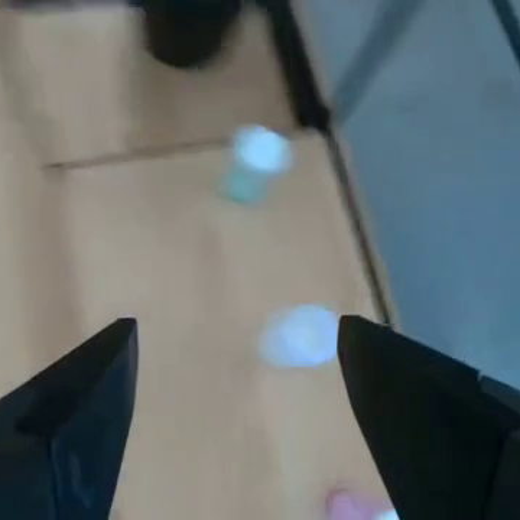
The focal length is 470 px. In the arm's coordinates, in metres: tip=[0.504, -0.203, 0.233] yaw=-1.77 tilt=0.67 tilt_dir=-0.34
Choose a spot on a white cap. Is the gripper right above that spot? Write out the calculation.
White cap: pixel (263, 149)
Spot straight below the gripper: (180, 379)
Offset right in the picture: about 0.041 m
Offset up in the picture: about 0.122 m
Picture right, in the arm's axes = (cos(yaw), sin(yaw)) = (cos(-1.77), sin(-1.77)) = (-0.198, -0.980)
Picture up, in the arm's axes = (-sin(yaw), cos(yaw)) = (0.980, -0.198)
Move = offset right * picture right + offset up * picture up = 0.041 * (-0.198, -0.980) + 0.122 * (0.980, -0.198) = (0.111, -0.064) m
Goal = tip + move = (0.504, -0.203) + (0.111, -0.064) = (0.615, -0.267) m
Distance to move = sqrt(0.111^2 + (-0.064)^2) = 0.128 m
Lined up (within 0.02 m)? 0.128 >= 0.02, so no
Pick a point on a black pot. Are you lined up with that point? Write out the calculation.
Black pot: pixel (187, 23)
Spot straight below the gripper: (180, 379)
Offset right in the picture: about 0.000 m
Offset up in the picture: about 0.247 m
Picture right, in the arm's axes = (cos(yaw), sin(yaw)) = (cos(-1.77), sin(-1.77)) = (-0.198, -0.980)
Picture up, in the arm's axes = (-sin(yaw), cos(yaw)) = (0.980, -0.198)
Move = offset right * picture right + offset up * picture up = 0.000 * (-0.198, -0.980) + 0.247 * (0.980, -0.198) = (0.242, -0.049) m
Goal = tip + move = (0.504, -0.203) + (0.242, -0.049) = (0.746, -0.252) m
Distance to move = sqrt(0.242^2 + (-0.049)^2) = 0.247 m
Lined up (within 0.02 m)? 0.247 >= 0.02, so no
